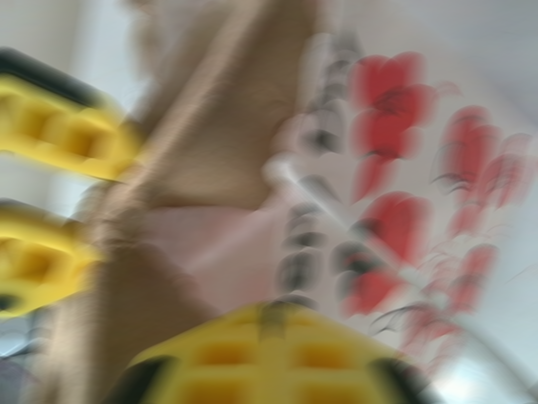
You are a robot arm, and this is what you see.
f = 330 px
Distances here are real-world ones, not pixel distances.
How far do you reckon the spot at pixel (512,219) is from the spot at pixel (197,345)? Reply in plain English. 0.314 m or so.
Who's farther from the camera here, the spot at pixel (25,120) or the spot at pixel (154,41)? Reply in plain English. That would be the spot at pixel (154,41).
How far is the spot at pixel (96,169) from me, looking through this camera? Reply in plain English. Approximately 0.100 m.
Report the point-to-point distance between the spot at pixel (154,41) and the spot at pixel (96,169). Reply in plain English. It's about 0.393 m.
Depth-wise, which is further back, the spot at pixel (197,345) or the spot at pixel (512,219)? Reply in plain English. The spot at pixel (512,219) is more distant.
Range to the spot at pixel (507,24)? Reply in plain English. Depth: 0.291 m.
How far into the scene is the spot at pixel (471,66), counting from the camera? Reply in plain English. 0.305 m.
